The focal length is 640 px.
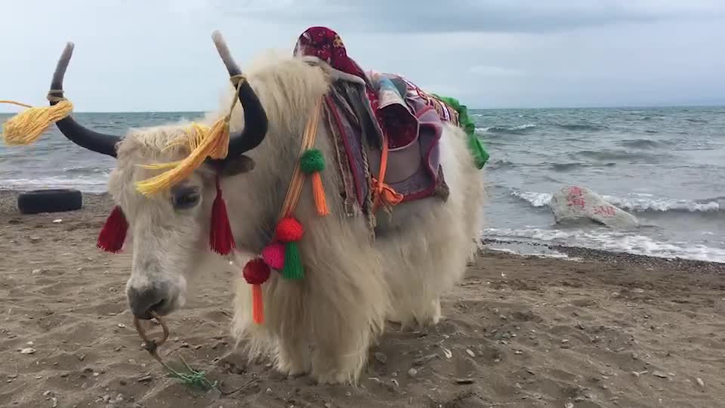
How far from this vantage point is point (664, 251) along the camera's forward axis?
5777mm

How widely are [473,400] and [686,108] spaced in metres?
63.4

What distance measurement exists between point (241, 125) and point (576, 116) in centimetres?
3473

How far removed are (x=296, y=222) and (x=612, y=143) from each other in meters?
15.4

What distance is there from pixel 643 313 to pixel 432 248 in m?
1.79

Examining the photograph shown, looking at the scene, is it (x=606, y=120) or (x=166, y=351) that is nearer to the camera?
(x=166, y=351)

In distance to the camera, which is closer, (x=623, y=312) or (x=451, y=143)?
(x=451, y=143)

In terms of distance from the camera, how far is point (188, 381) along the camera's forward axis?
2379mm

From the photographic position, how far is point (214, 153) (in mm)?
1811

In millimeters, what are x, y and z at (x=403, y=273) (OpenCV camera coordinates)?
(160, 271, 2471)

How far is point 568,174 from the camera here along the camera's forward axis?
11.1m

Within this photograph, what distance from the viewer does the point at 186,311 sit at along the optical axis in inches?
131

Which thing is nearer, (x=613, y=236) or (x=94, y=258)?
(x=94, y=258)

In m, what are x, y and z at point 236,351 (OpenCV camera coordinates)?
(-0.55, 0.64, 2.78)

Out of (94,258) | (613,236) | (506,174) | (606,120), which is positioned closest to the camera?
(94,258)

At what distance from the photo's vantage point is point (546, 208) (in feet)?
25.8

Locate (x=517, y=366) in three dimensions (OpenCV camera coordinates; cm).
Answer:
(65, 68, 267)

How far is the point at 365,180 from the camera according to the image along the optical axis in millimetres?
2170

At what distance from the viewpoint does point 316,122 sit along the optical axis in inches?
83.0

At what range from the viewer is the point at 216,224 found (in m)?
1.90

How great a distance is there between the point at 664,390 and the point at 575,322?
2.59 ft

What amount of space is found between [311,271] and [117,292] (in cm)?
185

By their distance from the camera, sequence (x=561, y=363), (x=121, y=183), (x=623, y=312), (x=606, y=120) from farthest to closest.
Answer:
(x=606, y=120)
(x=623, y=312)
(x=561, y=363)
(x=121, y=183)
